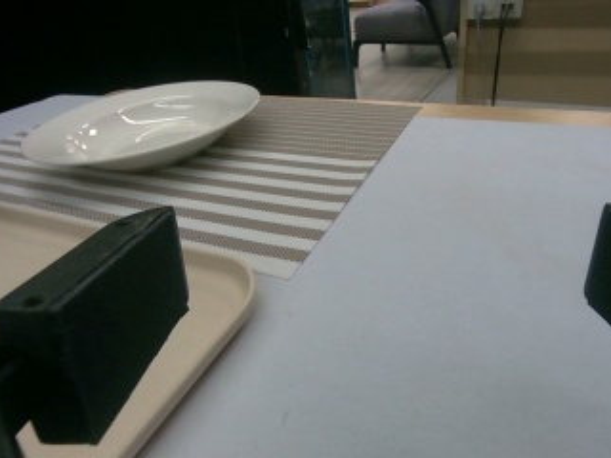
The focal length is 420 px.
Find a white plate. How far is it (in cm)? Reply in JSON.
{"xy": [144, 128], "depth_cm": 44.5}
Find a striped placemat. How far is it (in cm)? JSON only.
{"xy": [256, 195], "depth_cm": 31.6}
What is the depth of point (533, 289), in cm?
20.9
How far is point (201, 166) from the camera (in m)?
0.370
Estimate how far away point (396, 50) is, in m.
3.849
